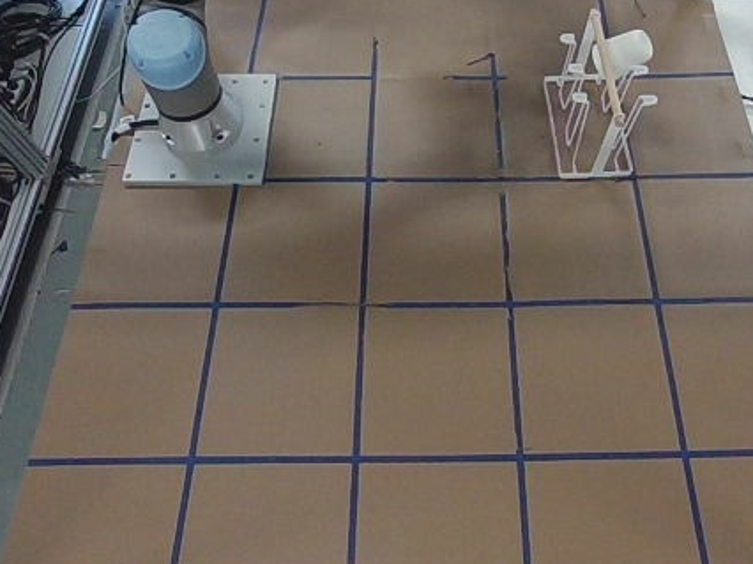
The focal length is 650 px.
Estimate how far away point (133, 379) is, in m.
1.005
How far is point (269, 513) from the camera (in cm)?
91.1
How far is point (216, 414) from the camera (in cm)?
97.8
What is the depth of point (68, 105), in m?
2.131
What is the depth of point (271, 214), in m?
1.147
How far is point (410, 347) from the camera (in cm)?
102.7
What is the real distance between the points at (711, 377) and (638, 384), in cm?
11.3
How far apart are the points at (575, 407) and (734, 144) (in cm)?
58.9
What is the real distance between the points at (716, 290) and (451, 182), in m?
0.479
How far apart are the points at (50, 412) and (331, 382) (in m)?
0.421
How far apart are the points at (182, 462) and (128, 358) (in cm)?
19.2
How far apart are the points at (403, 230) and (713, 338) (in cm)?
52.9
